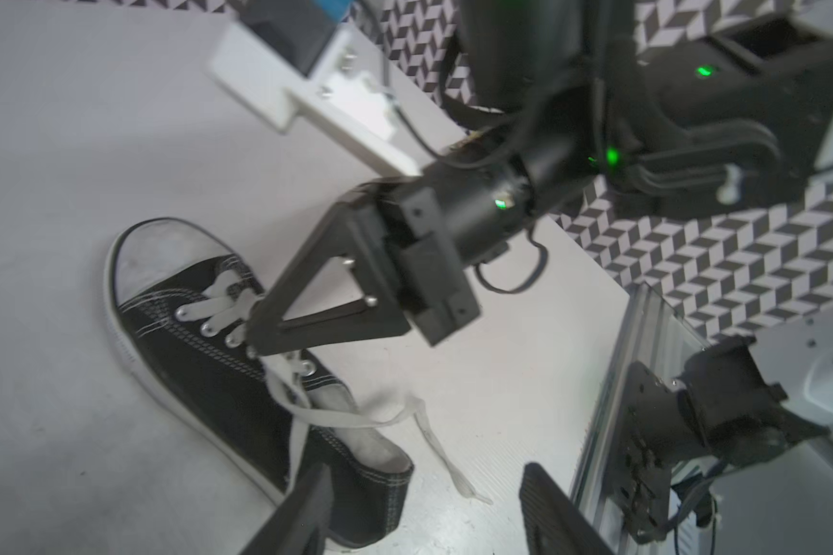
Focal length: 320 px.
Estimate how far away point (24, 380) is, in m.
0.188
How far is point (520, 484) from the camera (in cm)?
28.4
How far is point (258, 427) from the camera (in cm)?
20.6
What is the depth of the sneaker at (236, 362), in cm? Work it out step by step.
Physical size: about 24.3 cm
Edge pixels: (107, 259), (405, 497)
Apparent size = sqrt((405 - 107)^2 + (497 - 259)^2) = 381 px
Depth = focal length * physical size / apparent size = 320 * 24.3 / 381 = 20.4 cm
